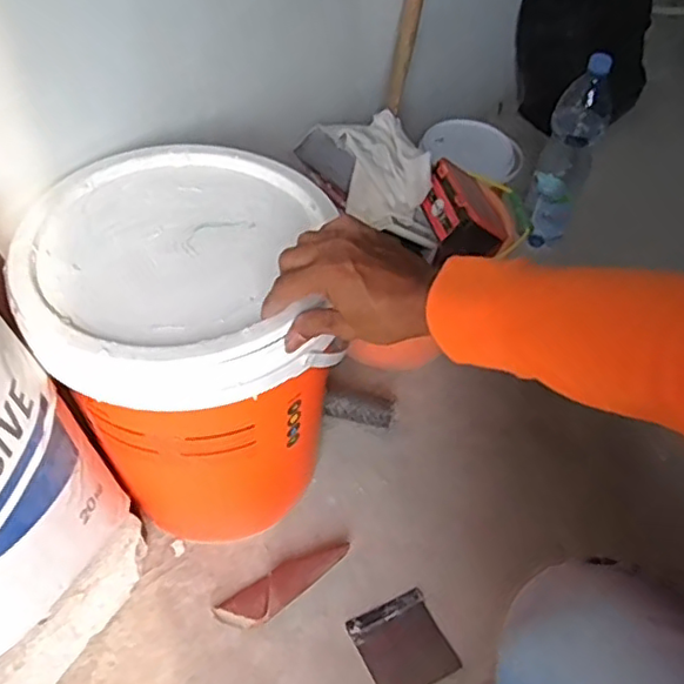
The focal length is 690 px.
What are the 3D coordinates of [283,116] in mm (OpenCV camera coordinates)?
(-80, -313, 985)

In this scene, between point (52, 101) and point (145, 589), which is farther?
point (145, 589)

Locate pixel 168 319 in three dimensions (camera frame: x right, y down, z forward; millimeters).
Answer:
(-149, -19, 604)

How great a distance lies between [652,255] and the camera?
1.619 metres

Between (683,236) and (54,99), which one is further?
(683,236)

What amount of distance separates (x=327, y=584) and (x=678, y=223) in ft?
3.894

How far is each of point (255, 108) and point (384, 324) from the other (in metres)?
0.535

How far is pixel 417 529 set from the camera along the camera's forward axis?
0.883m

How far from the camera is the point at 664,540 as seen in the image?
35.13 inches

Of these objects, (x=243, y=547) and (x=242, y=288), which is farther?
(x=243, y=547)

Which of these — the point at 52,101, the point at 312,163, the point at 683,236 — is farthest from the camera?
the point at 683,236

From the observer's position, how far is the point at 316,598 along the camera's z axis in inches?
32.46

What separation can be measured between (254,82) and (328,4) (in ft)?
0.504

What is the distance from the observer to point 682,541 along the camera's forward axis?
885 millimetres

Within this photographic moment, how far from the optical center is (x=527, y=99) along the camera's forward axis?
1.534 metres

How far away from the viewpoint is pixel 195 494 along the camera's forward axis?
836 mm

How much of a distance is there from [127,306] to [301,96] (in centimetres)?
50.4

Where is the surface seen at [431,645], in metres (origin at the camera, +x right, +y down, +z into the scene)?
(0.106, 0.356, 0.786)

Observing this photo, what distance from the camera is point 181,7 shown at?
0.816 m

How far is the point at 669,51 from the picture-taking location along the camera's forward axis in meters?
1.565

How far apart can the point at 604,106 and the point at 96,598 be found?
3.272ft

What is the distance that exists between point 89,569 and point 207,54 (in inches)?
24.09

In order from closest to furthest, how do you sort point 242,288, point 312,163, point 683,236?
1. point 242,288
2. point 312,163
3. point 683,236
